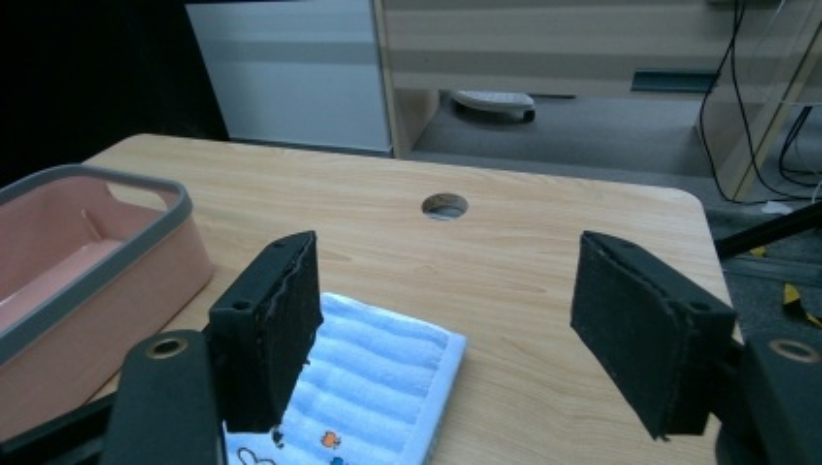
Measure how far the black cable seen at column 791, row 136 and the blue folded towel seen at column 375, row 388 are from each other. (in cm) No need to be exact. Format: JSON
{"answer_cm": 154}
